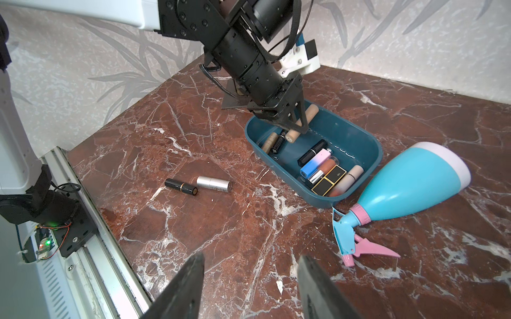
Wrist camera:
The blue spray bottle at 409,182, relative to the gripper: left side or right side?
right
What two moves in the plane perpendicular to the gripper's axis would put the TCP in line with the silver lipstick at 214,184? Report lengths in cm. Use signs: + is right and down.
(-7.7, 12.5)
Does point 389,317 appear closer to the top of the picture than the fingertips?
no
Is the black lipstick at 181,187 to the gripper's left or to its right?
left
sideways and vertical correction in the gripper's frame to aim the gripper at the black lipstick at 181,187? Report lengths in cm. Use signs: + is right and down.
(-15.2, 13.7)
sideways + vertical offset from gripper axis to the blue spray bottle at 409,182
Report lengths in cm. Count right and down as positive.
(23.2, 5.5)
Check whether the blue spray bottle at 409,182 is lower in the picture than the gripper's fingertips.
no
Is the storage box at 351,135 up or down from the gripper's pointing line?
down
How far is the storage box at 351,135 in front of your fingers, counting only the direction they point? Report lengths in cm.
27.8
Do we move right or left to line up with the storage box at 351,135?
right
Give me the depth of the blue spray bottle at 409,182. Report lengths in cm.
26.2
